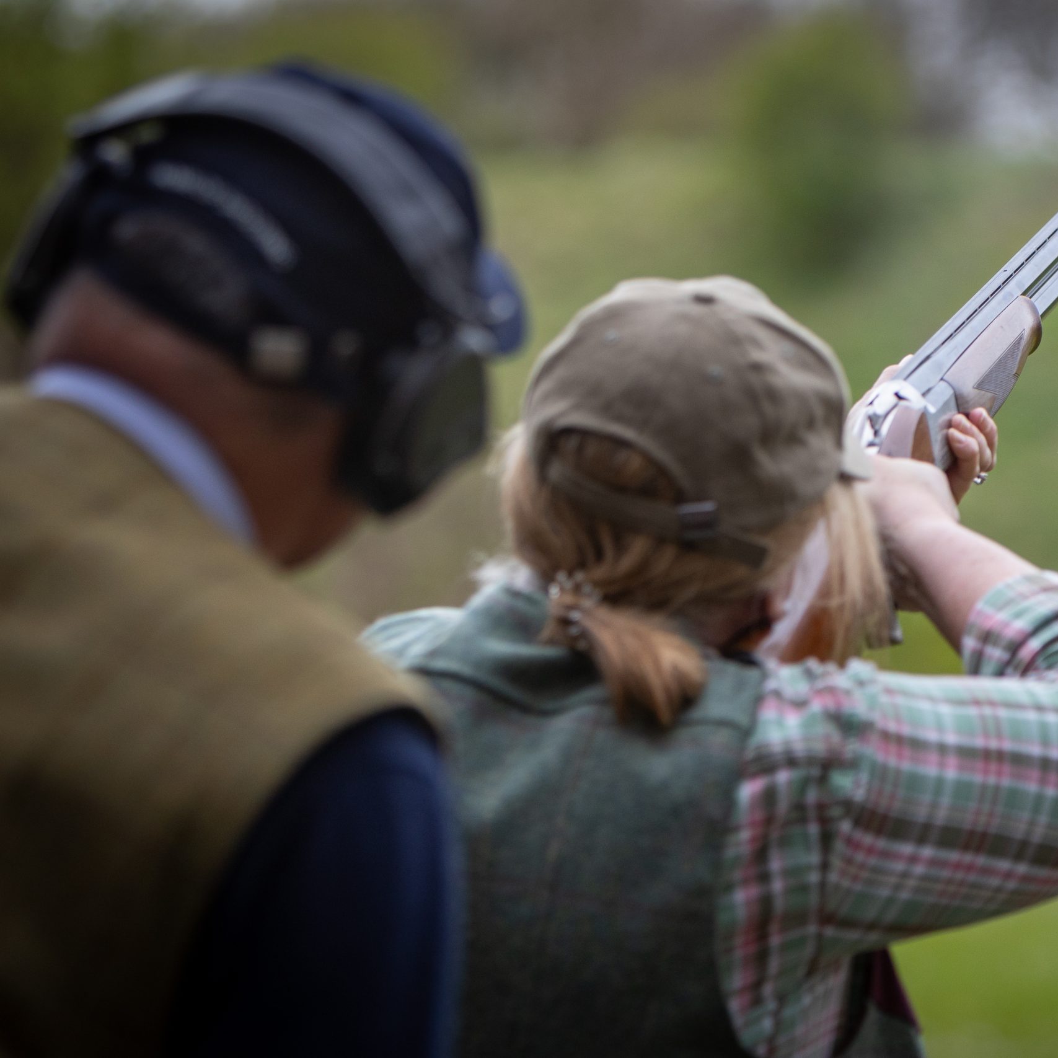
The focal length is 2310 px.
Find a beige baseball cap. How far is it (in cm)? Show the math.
Location: (698, 409)
Edges: (540, 359), (870, 463)
Size in the image = √((870 - 540)² + (463 - 359)²) = 346 px
True size ≈ 18.7 cm
Distance = focal length · true size / size in the image = 2310 · 18.7 / 346 = 124.8 cm
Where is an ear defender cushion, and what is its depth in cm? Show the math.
Location: (416, 427)
Edges: (362, 497), (475, 354)
Size in the image = √((475 - 362)² + (497 - 354)²) = 182 px
True size ≈ 8.8 cm
Distance = focal length · true size / size in the image = 2310 · 8.8 / 182 = 111.7 cm
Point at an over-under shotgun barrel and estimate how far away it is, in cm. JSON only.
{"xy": [996, 324], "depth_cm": 162.0}
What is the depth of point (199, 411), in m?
1.076
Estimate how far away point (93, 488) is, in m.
1.055
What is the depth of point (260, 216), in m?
1.077
